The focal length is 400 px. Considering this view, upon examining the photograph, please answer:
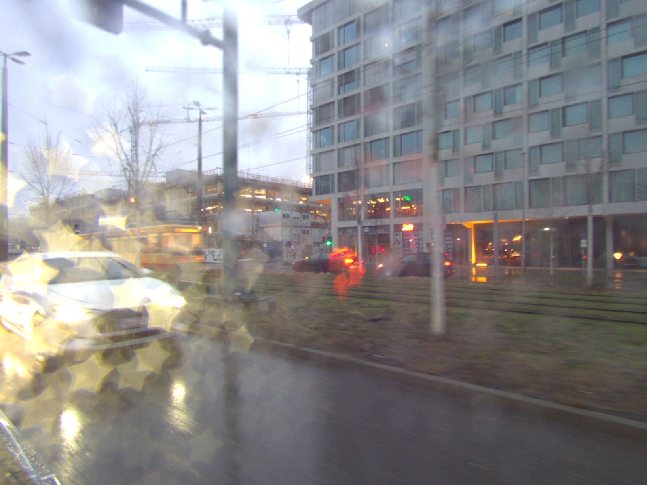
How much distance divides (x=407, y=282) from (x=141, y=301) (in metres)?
11.9

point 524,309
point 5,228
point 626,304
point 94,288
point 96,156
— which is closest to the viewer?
point 94,288

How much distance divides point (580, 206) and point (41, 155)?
117 ft

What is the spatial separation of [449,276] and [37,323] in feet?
59.8

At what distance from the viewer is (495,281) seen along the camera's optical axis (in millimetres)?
16725

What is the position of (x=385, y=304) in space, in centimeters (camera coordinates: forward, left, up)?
(944, -146, -141)

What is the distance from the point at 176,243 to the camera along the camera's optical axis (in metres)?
29.2

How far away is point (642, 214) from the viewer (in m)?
30.5

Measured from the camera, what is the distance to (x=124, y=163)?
40.1ft

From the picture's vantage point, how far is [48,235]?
764 inches

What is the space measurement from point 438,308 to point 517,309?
1.57m

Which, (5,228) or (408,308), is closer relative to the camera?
(408,308)

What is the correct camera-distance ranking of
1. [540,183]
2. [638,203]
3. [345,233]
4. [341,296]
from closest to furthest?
[341,296] → [638,203] → [540,183] → [345,233]

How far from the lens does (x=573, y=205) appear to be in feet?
105

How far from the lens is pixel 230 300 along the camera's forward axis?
8.38 m

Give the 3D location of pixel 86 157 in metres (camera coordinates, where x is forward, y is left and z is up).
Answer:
(12.14, 7.00, 2.44)

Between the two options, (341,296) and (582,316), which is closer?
(582,316)

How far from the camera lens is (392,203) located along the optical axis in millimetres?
46035

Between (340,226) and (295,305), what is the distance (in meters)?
41.6

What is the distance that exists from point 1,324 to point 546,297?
12119 millimetres

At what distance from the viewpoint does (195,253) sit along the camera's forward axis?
24.5 metres

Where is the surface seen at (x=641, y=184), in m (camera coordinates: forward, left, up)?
(28.92, -23.39, 4.15)

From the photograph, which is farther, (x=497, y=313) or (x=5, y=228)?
(x=5, y=228)
